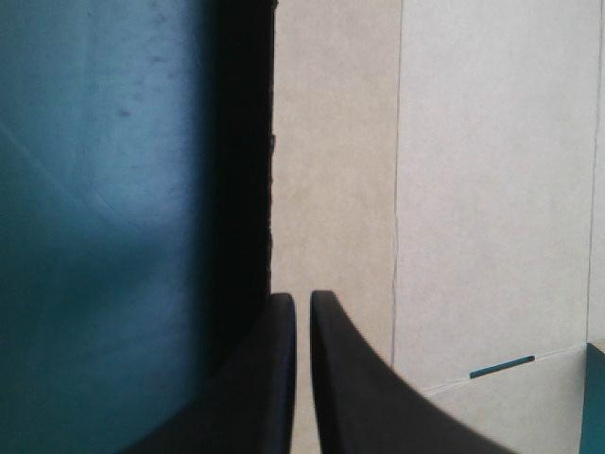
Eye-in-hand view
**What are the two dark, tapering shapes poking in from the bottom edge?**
The gripper's fingers

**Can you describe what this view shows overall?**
A smooth blue surface fills the left side, with a dark band separating it from pale beige and whitish panels that look like cardboard. The panels are divided by thin lines, and a narrow teal strip shows at the lower right. Two dark gripper fingers reach in from the bottom.

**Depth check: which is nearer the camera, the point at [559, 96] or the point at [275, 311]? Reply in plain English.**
That's the point at [275, 311].

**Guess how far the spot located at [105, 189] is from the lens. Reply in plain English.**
Somewhere near 17.0 cm.

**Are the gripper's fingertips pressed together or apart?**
Slightly apart

